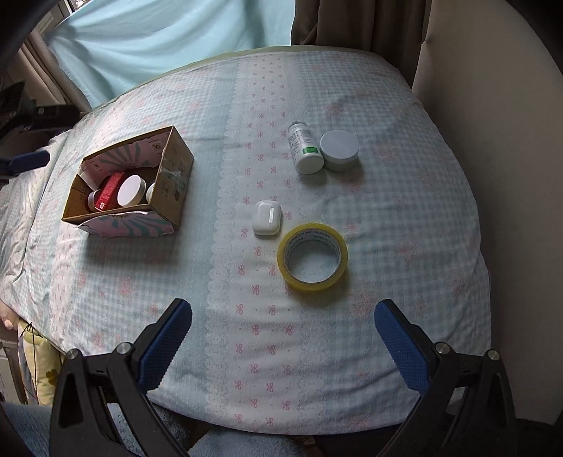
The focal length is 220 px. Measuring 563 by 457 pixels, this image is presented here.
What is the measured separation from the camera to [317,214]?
0.341 metres

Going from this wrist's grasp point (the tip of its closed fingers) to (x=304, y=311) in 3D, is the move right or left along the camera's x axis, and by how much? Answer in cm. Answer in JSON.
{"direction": "right", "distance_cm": 3.1}

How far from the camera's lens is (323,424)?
0.227m

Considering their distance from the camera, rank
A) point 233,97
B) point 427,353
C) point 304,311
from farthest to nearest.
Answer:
point 233,97, point 304,311, point 427,353

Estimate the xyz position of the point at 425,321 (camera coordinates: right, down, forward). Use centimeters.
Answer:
(22.0, 12.4, 26.0)

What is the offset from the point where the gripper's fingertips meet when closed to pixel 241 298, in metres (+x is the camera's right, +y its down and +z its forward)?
(-0.060, 0.049, 0.178)

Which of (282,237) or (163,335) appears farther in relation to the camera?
(282,237)

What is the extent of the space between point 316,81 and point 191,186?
41.1cm

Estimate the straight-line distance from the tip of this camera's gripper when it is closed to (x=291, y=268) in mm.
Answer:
189

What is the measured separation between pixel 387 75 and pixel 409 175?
1.299 feet

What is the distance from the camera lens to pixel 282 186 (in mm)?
363

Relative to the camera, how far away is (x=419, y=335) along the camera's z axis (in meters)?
0.072

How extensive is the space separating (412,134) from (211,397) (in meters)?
0.628

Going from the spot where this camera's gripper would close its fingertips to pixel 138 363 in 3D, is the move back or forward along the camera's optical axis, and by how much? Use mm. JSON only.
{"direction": "back", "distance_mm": 71}

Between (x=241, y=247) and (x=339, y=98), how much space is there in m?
0.402

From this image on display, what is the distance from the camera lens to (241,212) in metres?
0.357

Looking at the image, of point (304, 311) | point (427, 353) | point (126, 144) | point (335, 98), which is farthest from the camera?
point (335, 98)

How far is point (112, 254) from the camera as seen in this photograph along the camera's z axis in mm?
355

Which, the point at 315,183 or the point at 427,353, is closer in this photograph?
the point at 427,353

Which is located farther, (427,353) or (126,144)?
(126,144)

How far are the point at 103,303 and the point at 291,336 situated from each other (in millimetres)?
385

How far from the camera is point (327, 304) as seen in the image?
11.43 inches

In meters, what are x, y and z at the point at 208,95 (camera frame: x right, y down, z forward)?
(-0.199, -0.397, 0.467)

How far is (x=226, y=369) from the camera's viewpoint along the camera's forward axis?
0.272 metres

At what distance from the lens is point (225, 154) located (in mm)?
398

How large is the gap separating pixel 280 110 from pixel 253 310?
0.409 m

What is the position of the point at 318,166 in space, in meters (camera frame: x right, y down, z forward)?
(0.063, -0.125, 0.347)
